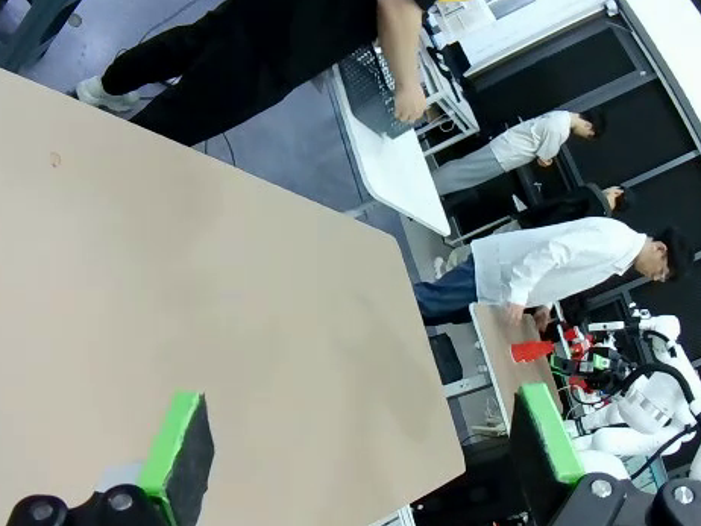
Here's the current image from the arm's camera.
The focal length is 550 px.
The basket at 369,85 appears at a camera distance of 1.54 m.
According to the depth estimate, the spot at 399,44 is 1.05 m from the camera.
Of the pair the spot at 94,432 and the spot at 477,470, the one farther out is the spot at 477,470.
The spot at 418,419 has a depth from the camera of 1.06 m.
